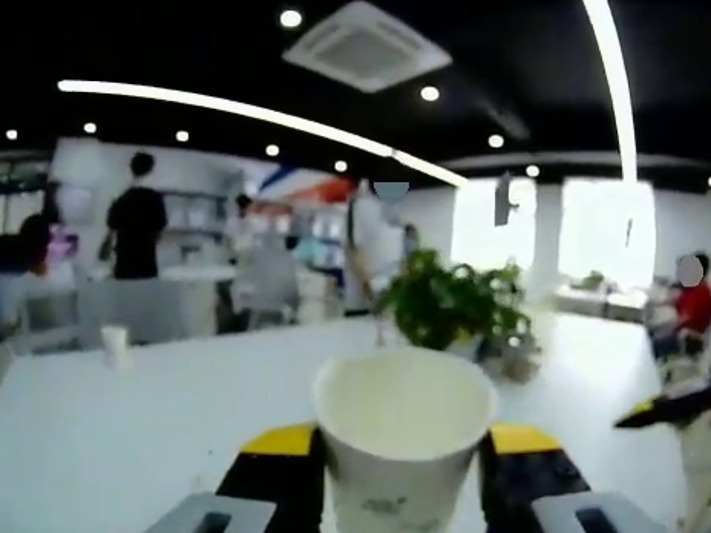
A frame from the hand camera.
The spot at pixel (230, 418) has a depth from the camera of 0.51 metres.
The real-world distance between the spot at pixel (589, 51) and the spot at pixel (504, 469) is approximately 3.16 metres.
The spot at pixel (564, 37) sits 1.71 metres from the camera.
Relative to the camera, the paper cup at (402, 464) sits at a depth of 0.08 metres.
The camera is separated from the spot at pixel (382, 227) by 1.60 metres.
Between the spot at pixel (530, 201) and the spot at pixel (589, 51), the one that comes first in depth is the spot at pixel (589, 51).
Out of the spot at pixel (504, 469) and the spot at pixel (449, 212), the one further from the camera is the spot at pixel (449, 212).
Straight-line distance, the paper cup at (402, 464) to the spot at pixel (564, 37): 2.98 metres.
